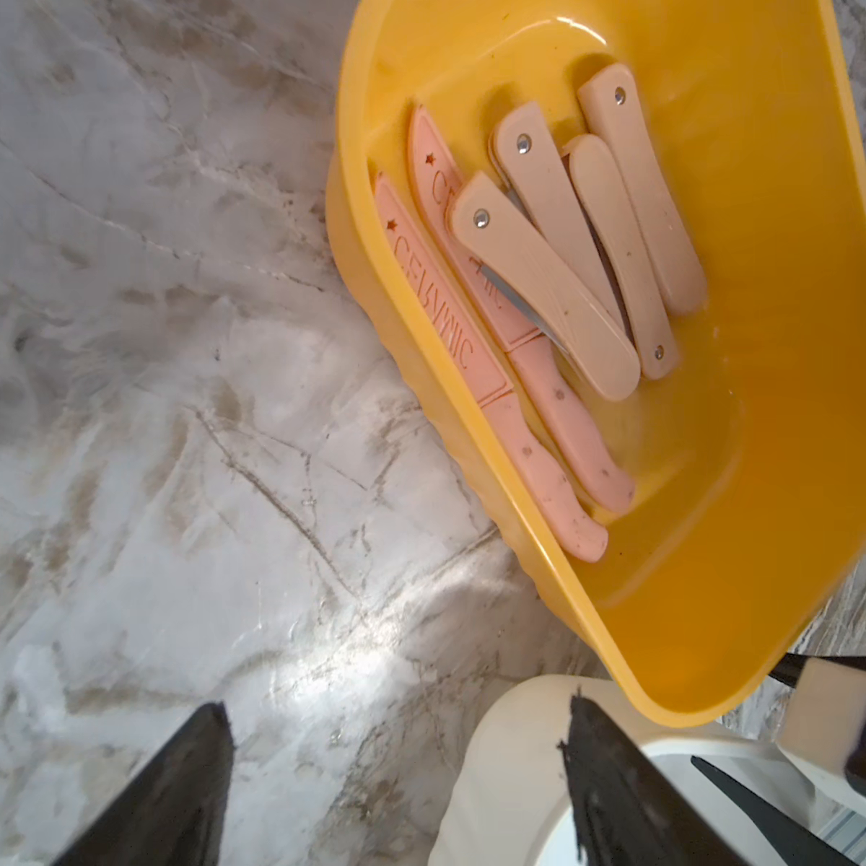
Query: Please report the left/right offset of the yellow tub at (x=766, y=488) from the gripper. Give it in centimetres. Say it as you would aloud.
Result: right: seventeen centimetres
Query: how far do I still have to push forward to be even with the yellow tub at (x=766, y=488)
Give it in centimetres. Say it as you would aloud.
Result: thirteen centimetres
